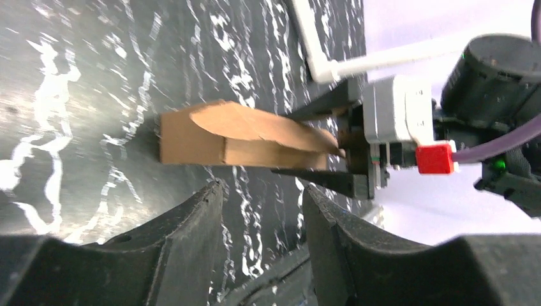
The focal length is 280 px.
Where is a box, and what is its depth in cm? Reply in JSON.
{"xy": [242, 137], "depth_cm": 21.2}
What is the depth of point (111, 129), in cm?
24.0
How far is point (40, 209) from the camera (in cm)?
20.1
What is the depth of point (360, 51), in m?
0.712
